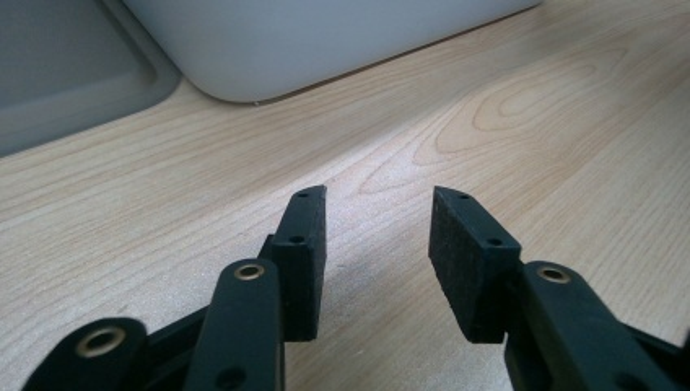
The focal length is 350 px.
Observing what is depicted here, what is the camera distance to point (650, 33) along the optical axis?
27.9 cm

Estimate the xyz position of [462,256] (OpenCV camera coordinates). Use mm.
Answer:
(26, 13, 78)

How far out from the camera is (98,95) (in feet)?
0.490

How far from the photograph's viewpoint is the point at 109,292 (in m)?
0.104

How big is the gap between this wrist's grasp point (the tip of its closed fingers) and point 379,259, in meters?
0.018

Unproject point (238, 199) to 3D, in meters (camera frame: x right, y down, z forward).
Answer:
(-0.039, 0.001, 0.131)

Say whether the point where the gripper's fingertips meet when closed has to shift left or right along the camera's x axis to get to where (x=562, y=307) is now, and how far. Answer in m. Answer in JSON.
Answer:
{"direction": "right", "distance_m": 0.026}

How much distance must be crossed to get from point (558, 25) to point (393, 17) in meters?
0.171

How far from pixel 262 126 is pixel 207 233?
0.057 m

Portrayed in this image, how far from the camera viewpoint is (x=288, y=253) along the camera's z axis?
71 millimetres

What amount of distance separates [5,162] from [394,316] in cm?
14.7

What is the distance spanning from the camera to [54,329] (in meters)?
0.096

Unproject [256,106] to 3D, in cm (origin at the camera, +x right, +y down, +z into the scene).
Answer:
(-4.1, -4.1, 16.2)

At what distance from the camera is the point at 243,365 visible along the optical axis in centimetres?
4.8

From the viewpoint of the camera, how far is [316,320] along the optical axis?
3.03 inches

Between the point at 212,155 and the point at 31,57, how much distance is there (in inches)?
3.86

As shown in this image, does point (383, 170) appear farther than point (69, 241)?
Yes

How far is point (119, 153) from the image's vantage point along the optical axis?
0.445 feet

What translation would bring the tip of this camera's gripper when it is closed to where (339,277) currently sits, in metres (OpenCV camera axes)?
(-0.012, 0.020, 0.004)

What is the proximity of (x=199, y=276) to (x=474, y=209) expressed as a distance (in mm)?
84

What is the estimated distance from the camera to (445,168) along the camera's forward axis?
15.6 cm

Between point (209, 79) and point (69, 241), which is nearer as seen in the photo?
point (69, 241)

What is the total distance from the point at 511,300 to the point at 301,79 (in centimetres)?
12.8

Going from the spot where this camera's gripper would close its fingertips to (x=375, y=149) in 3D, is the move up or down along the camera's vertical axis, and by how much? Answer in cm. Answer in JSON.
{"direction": "up", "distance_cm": 2.8}

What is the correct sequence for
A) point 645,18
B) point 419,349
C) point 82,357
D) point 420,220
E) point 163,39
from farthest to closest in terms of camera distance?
point 645,18
point 163,39
point 420,220
point 419,349
point 82,357

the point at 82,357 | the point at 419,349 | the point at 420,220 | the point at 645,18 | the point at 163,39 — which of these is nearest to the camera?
the point at 82,357

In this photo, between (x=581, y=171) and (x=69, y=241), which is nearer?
(x=69, y=241)
